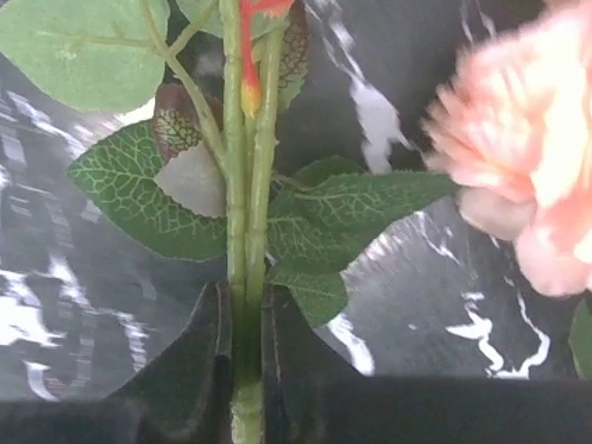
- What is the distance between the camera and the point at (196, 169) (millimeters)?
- About 145 millimetres
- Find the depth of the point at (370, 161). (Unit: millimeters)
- About 175 millimetres
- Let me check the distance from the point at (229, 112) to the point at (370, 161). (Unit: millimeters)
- About 60 millimetres
